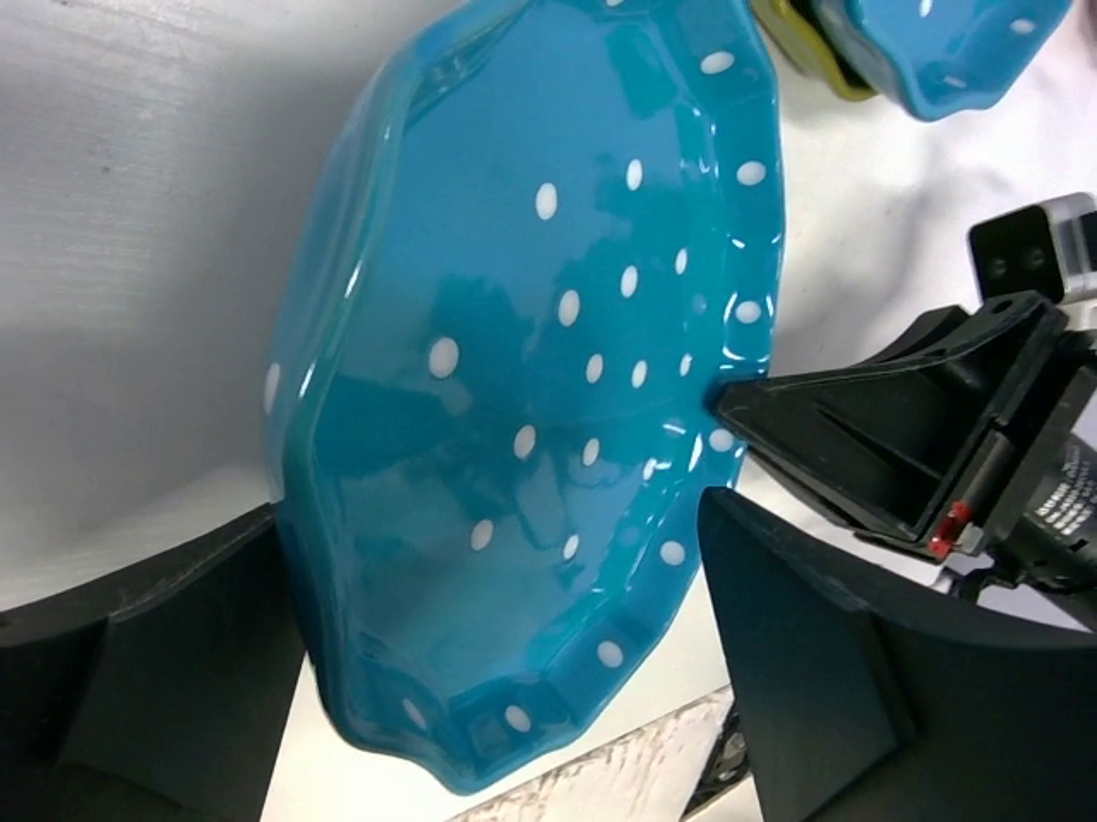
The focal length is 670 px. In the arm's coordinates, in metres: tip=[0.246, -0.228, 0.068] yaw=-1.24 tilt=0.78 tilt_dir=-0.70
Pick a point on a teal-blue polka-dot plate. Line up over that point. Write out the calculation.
Teal-blue polka-dot plate: at (533, 379)
Where the gripper would land: (433, 436)
Offset right in the image: about 0.036 m
Offset up in the image: about 0.004 m
Image right, in the arm's axes = (cos(yaw), sin(yaw)) = (cos(-1.24), sin(-1.24)) = (0.325, -0.946)
Image up, in the arm's axes = (-sin(yaw), cos(yaw)) = (0.946, 0.325)
Move = offset right * image right + offset up * image up = 0.036 * (0.325, -0.946) + 0.004 * (0.946, 0.325) = (0.015, -0.033) m
Target = tip + move = (0.246, -0.228) + (0.015, -0.033) = (0.261, -0.261) m
Length of the move = sqrt(0.015^2 + (-0.033)^2) = 0.036 m
Lined up already (within 0.02 m)? 0.036 >= 0.02, so no
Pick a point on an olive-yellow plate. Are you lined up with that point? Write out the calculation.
Olive-yellow plate: at (792, 35)
Where the gripper would land: (433, 436)
Offset right in the image: about 0.124 m
Offset up in the image: about 0.092 m
Image right, in the arm's axes = (cos(yaw), sin(yaw)) = (cos(-1.24), sin(-1.24)) = (0.325, -0.946)
Image up, in the arm's axes = (-sin(yaw), cos(yaw)) = (0.946, 0.325)
Move = offset right * image right + offset up * image up = 0.124 * (0.325, -0.946) + 0.092 * (0.946, 0.325) = (0.127, -0.087) m
Target = tip + move = (0.246, -0.228) + (0.127, -0.087) = (0.373, -0.315) m
Length of the move = sqrt(0.127^2 + (-0.087)^2) = 0.154 m
Lined up (within 0.02 m)? 0.154 >= 0.02, so no
